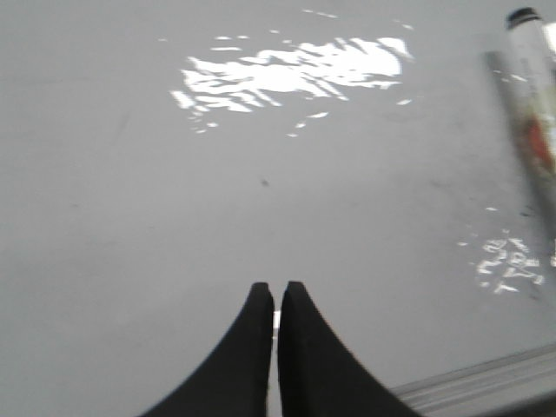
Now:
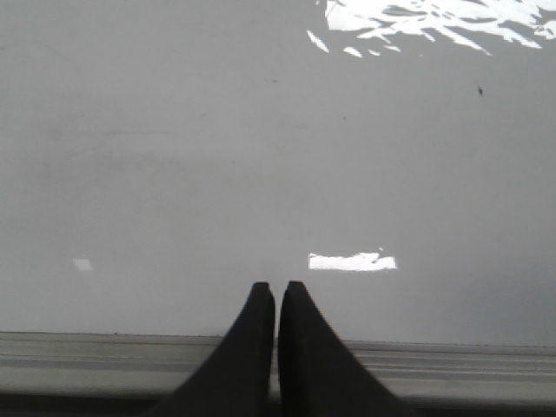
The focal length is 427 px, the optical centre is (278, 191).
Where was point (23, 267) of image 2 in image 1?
out of view
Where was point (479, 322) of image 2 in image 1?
hidden
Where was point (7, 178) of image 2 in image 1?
out of view
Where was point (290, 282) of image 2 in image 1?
on the gripper
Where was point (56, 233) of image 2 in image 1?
out of view
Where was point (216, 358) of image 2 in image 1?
on the gripper
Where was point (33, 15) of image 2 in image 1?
out of view
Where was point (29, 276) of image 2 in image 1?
out of view
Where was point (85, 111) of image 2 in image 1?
out of view
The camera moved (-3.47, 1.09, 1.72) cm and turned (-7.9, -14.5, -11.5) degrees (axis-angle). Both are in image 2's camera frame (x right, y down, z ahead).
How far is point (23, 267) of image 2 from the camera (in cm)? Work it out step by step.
Match in image 1: out of view, so can't triangulate
Depth by eye ≈ 16.6 cm
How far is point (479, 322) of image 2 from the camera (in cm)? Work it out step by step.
Match in image 1: hidden, so can't triangulate
Depth by eye ≈ 16.1 cm
